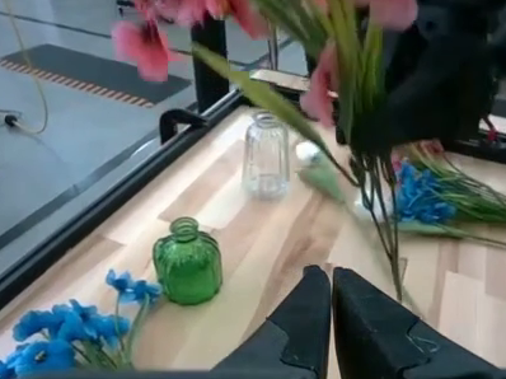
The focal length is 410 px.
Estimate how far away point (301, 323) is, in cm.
7.3
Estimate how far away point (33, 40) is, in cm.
336.5
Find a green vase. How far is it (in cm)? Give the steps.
Location: (186, 257)
Edges: (176, 220), (199, 303)
Apparent span = sqrt((199 - 176)^2 + (303 - 220)^2) = 86 px
True span: about 8.8 cm
Distance from the camera = focal length * true span / apparent span = 410 * 8.8 / 86 = 42.0 cm
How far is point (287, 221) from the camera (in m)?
0.526
